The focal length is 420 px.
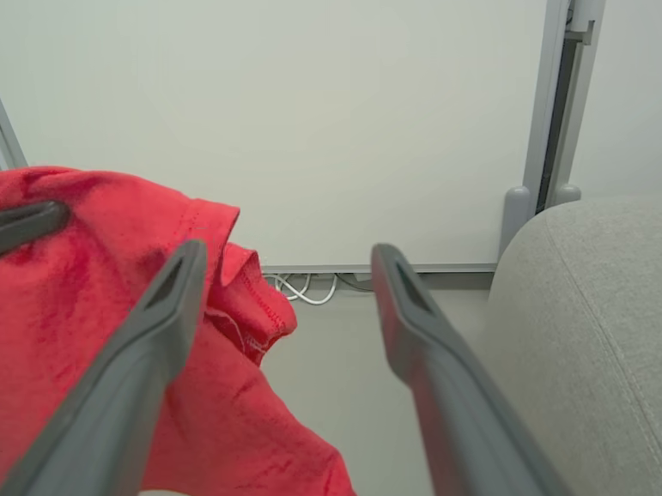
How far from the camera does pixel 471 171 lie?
752 millimetres

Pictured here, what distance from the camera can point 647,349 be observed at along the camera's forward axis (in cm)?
30.0

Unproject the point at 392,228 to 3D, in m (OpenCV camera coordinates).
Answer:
(0.117, -0.037, 0.828)

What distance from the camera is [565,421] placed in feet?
1.056

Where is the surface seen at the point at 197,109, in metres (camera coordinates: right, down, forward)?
(-0.241, -0.250, 0.727)

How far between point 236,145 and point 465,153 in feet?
1.335

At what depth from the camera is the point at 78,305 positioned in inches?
5.54

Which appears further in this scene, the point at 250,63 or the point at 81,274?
the point at 250,63

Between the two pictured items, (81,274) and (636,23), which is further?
(636,23)

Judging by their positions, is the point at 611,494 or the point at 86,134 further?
the point at 86,134

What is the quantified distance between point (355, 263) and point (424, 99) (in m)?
0.347

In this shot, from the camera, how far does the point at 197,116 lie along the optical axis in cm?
73.4

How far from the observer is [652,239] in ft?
1.281

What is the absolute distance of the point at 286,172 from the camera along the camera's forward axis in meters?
0.780

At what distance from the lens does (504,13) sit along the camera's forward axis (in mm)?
617

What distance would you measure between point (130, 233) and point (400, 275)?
3.35 inches

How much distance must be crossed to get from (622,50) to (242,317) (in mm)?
734

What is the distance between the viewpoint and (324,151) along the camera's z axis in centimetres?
75.1

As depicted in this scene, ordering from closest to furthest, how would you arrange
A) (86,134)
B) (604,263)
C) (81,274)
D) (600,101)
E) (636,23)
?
1. (81,274)
2. (604,263)
3. (636,23)
4. (600,101)
5. (86,134)

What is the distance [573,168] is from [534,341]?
0.462 m

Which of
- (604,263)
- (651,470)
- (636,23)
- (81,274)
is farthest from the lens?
(636,23)

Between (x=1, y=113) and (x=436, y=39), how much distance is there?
83.0cm

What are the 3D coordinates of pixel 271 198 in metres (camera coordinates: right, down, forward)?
(-0.119, -0.096, 0.813)
